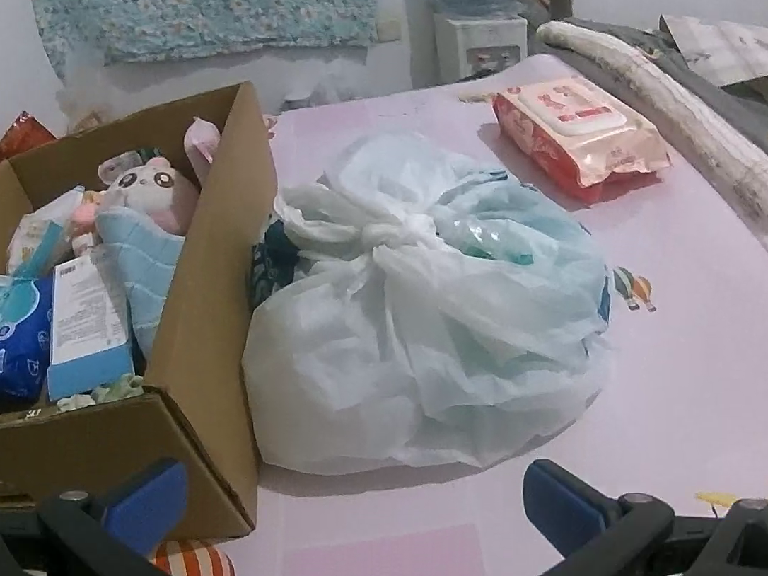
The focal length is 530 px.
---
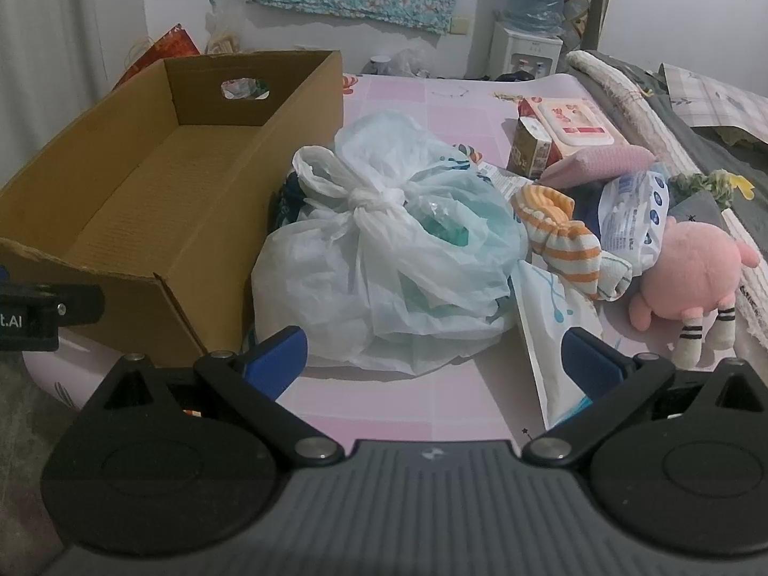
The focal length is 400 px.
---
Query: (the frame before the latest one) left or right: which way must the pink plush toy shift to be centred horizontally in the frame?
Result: Right
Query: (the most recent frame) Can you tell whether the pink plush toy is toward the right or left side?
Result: Right
